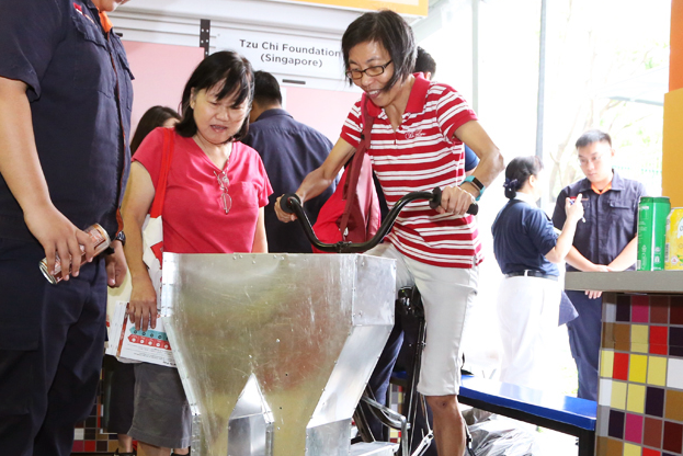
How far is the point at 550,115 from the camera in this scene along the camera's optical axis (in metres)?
9.55

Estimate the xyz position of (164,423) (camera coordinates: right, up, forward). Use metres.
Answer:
(-0.48, -0.54, 2.16)

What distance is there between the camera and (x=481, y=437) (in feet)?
10.5

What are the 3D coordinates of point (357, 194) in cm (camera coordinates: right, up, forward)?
(5, 10, 238)

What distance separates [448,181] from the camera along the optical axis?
7.07ft

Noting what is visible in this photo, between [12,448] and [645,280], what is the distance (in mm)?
1251

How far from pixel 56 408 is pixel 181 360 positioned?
0.46 m

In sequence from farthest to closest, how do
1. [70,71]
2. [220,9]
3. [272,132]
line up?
[220,9]
[272,132]
[70,71]

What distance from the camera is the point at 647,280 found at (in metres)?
1.20

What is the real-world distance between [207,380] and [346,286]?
0.34 m

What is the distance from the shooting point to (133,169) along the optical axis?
7.02 ft

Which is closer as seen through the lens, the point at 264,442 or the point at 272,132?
the point at 264,442

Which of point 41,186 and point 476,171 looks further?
point 476,171

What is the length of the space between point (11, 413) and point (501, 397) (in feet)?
5.16

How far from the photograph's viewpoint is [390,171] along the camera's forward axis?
86.6 inches

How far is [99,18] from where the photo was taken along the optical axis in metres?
1.78

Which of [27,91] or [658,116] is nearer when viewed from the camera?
[27,91]

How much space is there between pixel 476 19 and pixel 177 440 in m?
4.32

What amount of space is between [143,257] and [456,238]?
84 centimetres

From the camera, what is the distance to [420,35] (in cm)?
760

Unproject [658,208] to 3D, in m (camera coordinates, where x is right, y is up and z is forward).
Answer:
(0.56, 0.03, 1.38)

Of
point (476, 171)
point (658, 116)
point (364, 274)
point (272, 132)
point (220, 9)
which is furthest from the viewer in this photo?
point (658, 116)

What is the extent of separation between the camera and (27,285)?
1583mm
